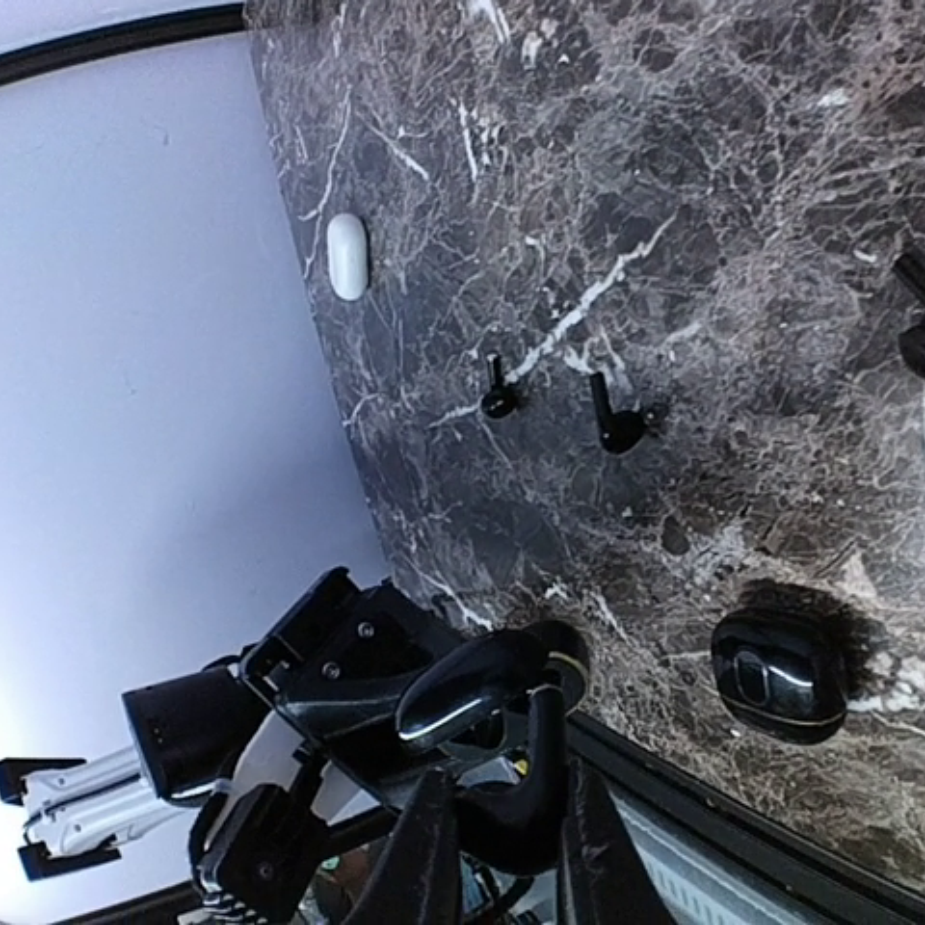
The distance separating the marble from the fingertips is 0.177 metres.
